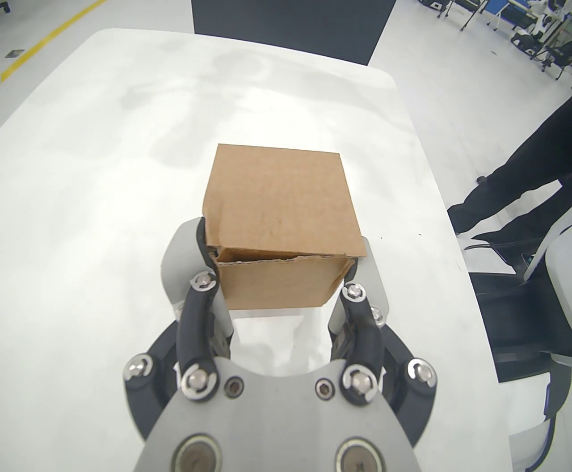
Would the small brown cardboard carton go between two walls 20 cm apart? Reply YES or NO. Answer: YES
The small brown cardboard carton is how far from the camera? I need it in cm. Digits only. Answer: 10.4
